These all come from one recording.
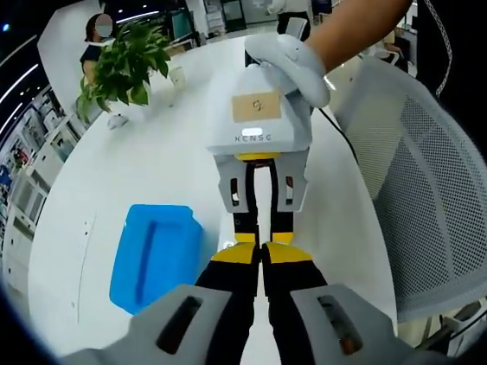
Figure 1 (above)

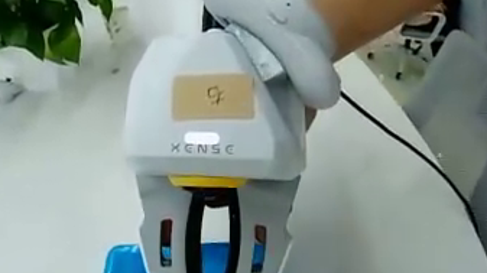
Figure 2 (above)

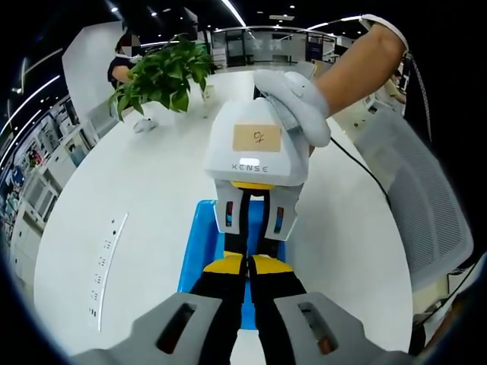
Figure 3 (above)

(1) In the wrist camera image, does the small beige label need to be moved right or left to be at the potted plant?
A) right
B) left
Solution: B
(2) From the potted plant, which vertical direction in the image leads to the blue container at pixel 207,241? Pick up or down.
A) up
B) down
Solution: B
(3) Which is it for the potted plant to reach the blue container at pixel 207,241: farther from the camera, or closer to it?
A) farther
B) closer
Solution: B
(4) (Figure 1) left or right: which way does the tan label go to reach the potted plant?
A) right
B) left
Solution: B
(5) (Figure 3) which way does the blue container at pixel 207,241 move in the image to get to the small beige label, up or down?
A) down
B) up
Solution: B
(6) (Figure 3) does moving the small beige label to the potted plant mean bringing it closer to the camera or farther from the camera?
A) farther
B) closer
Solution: A
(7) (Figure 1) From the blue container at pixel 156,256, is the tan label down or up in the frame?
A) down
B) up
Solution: B
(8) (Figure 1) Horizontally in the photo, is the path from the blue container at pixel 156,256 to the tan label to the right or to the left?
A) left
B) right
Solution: B
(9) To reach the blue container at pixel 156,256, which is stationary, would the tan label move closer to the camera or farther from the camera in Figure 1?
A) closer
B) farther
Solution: B
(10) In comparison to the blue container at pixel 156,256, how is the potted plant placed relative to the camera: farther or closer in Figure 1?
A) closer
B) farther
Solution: B
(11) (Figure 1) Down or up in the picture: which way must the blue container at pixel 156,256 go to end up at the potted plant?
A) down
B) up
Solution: B
